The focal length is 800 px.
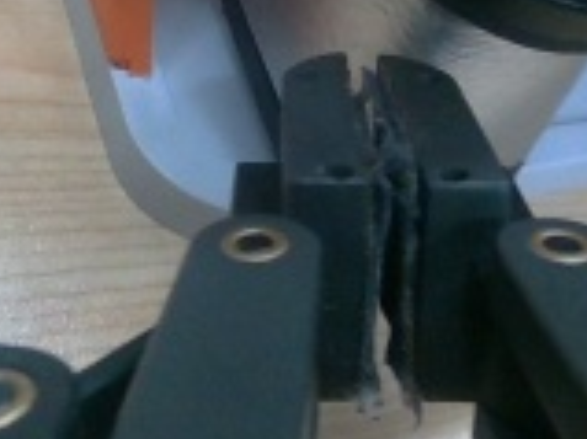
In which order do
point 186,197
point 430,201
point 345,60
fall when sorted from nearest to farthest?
point 430,201 → point 345,60 → point 186,197

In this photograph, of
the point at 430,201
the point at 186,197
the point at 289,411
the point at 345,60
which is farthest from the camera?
the point at 186,197

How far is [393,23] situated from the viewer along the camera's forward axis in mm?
100

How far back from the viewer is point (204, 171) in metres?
0.131

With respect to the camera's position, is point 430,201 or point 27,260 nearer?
point 430,201

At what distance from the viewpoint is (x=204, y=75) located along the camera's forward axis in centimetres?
14.1

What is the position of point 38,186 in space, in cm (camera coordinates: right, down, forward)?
(-4.1, -0.6, 13.1)

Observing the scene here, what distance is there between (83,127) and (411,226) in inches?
2.97

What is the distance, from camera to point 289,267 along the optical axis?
0.241 feet

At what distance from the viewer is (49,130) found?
13.6cm

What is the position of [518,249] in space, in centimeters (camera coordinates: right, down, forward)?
(2.1, 0.3, 7.5)

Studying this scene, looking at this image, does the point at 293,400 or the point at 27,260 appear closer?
the point at 293,400

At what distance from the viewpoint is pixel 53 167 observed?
0.133 metres

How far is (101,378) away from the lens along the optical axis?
6.9 centimetres

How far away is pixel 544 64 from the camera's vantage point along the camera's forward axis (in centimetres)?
10.0

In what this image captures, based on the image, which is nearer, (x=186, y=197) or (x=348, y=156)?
(x=348, y=156)

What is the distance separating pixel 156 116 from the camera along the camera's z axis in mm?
132

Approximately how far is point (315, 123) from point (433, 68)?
0.020 metres

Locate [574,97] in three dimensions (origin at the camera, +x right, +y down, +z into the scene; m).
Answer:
(0.064, -0.028, 0.178)

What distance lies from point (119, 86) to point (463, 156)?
68mm

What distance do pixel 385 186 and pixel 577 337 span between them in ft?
0.096

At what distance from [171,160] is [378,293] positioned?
2.12 inches
